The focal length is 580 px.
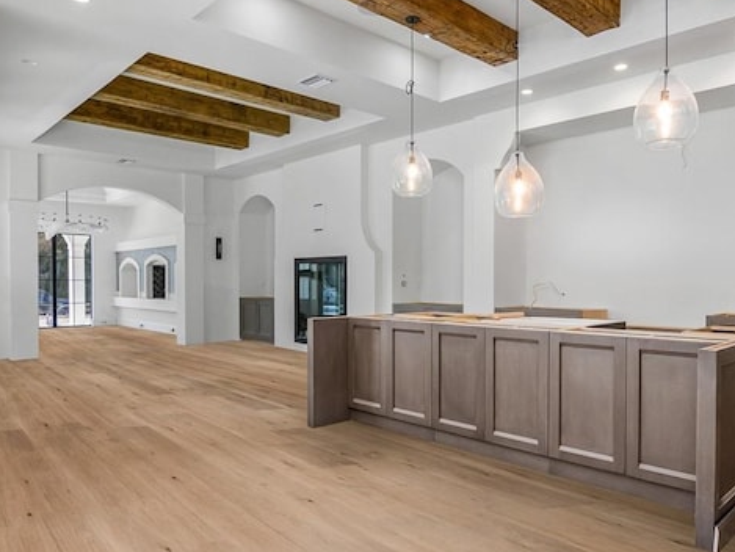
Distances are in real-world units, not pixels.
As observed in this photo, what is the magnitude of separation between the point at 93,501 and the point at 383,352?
2211mm

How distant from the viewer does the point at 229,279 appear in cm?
1156

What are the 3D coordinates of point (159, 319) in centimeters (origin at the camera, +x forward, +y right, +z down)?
(1410, -483, 102)

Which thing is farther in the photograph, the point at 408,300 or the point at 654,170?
the point at 408,300

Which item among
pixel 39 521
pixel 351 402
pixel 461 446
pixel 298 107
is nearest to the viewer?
pixel 39 521

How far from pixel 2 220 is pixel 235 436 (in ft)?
22.0

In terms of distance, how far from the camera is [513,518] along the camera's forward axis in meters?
2.90

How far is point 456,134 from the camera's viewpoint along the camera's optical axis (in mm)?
7244

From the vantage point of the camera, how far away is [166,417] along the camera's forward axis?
5244 mm

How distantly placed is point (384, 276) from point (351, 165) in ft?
5.64

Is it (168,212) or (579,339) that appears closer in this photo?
(579,339)

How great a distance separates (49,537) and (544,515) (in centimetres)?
240

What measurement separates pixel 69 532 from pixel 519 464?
2531 millimetres

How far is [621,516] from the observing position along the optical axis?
2.87 meters

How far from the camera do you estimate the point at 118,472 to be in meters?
3.79

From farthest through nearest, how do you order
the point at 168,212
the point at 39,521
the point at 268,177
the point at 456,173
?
the point at 168,212 → the point at 268,177 → the point at 456,173 → the point at 39,521

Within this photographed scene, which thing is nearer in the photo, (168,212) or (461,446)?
(461,446)

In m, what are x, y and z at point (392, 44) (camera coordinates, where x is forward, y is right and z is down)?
(5.96, 0.27, -2.35)

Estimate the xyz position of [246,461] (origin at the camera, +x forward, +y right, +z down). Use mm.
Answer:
(3964, -797, 1243)

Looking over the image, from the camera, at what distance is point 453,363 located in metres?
4.14

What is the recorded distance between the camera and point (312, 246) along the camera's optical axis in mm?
9470

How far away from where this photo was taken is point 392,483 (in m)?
3.47

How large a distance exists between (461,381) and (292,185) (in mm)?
6545
